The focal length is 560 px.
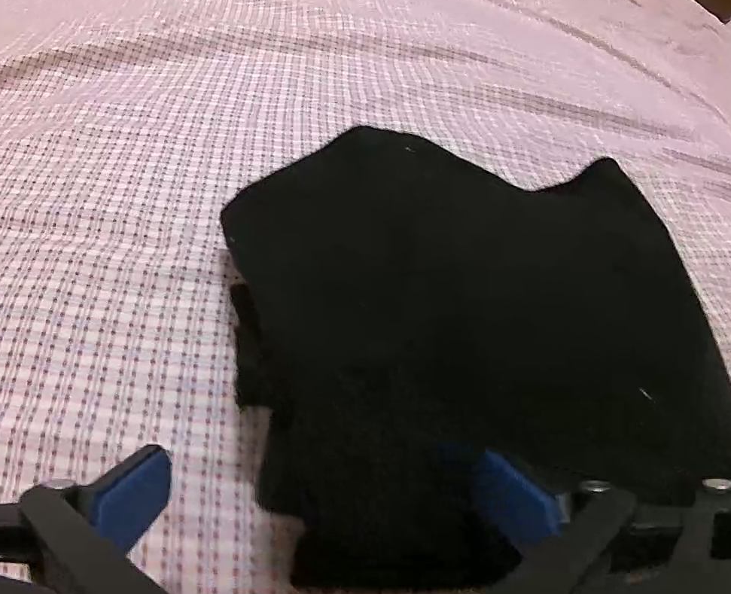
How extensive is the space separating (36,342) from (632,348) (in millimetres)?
266

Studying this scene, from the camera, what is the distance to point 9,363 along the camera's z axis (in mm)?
222

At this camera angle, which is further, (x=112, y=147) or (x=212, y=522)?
(x=112, y=147)

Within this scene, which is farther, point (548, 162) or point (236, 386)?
point (548, 162)

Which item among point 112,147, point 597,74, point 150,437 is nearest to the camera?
point 150,437

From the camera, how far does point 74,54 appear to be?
0.44 m

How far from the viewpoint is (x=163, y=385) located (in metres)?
0.23

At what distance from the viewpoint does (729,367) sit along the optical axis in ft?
1.06

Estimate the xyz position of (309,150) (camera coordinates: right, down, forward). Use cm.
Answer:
(-3.8, -10.2, 38.8)

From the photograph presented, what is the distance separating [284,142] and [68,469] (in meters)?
0.27

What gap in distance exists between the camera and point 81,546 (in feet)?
0.23

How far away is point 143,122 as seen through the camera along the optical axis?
383 millimetres

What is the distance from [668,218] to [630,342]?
11.03 inches

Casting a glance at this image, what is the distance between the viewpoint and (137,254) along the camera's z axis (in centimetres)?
28.5

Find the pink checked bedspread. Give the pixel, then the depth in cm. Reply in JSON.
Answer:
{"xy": [27, 228], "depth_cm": 28.6}

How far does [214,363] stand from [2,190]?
200 millimetres

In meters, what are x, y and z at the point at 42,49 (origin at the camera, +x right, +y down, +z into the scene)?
(-0.312, -0.250, 0.457)

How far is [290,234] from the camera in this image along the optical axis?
0.819 ft
